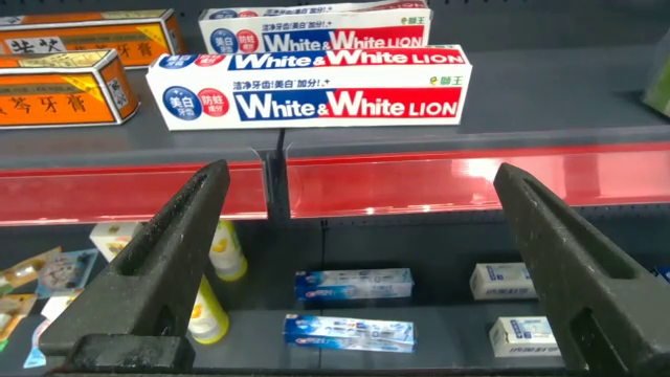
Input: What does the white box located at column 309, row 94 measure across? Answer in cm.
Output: It measures about 5 centimeters.
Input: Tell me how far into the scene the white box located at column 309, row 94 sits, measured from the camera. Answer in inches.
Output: Around 9 inches.
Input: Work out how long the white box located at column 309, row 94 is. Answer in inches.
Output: I'd put the white box located at column 309, row 94 at 8 inches.
